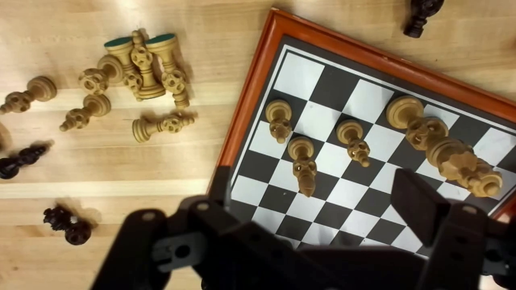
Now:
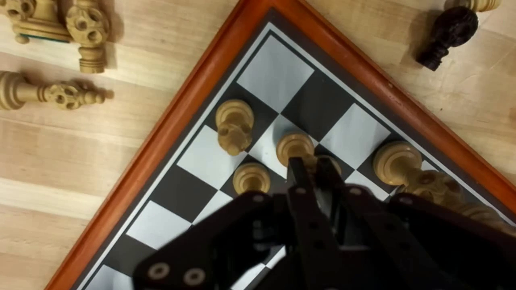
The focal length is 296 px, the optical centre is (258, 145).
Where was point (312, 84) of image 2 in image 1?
[325, 75]
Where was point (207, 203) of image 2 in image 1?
[275, 168]
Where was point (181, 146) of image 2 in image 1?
[249, 137]
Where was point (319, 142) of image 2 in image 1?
[341, 112]
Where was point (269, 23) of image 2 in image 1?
[285, 45]
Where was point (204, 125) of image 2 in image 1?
[260, 121]
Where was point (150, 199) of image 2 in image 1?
[238, 174]
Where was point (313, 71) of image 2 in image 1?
[324, 66]
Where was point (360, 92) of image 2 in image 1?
[363, 70]
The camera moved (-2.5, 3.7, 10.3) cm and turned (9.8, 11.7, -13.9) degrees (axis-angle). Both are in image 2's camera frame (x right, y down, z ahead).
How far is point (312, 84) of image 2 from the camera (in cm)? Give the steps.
Match in image 1: (325, 75)
Lens distortion: small
With the camera's turn undone = (325, 75) rotated by (-9.8, -11.7, 13.9) degrees = (271, 138)
Parallax in y = 138 - 84 = 54 px
Pixels from centre = 138 - 145 = -7 px
Depth = (focal length × move down - pixels from centre × move ahead) / parallax = (296 × 3.7 - (-7) × 10.3) / 54 = (1095.2 - (-72.1)) / 54 = 1167.3 / 54 = 21.6 cm
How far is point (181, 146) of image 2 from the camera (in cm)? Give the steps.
Match in image 1: (249, 137)
Lens distortion: small
With the camera's turn undone = (249, 137) rotated by (-9.8, -11.7, 13.9) degrees = (183, 179)
Parallax in y = 179 - 146 = 33 px
Pixels from centre = 179 - 145 = 34 px
Depth = (focal length × move down - pixels from centre × move ahead) / parallax = (296 × 3.7 - 34 × 10.3) / 33 = (1095.2 - 350.2) / 33 = 745 / 33 = 22.6 cm
